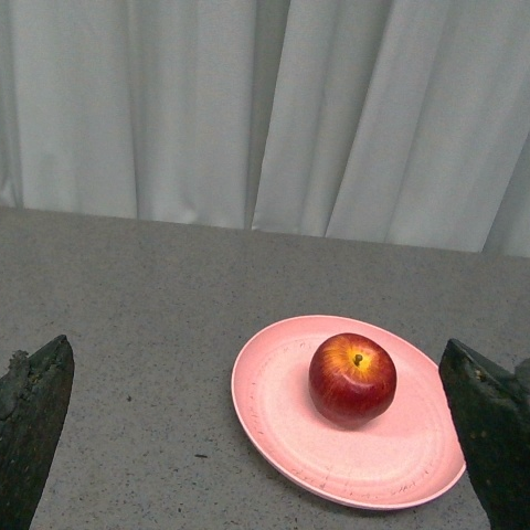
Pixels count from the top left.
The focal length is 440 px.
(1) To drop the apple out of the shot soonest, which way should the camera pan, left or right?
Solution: left
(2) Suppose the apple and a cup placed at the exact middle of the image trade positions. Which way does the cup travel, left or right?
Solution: right
